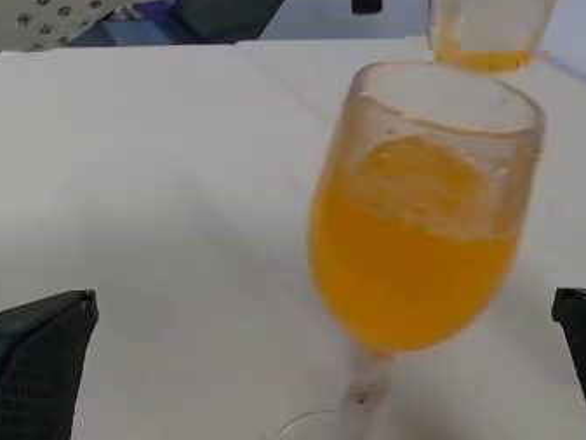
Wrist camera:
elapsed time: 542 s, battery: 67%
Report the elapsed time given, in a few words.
542 seconds

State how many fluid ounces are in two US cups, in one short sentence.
Two US cups contain 16 US fluid ounces.

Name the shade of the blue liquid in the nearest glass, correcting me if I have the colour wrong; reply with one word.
Orange

How far back from the lens is the spot at pixel <21, 432>, in mm? Roughly is fine.
72mm

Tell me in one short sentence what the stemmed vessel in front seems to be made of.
It seems to be made of clear glass or clear plastic.

What distance separates the orange drink at <414, 237> from the camera, in mm? Roughly is fine.
201mm

the spot at pixel <404, 279> or the spot at pixel <517, 44> nearer to camera
the spot at pixel <404, 279>

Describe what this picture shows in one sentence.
A stemmed glass partly filled with an orange drink stands on a white surface between two dark gripper fingers, with part of another glass behind it.

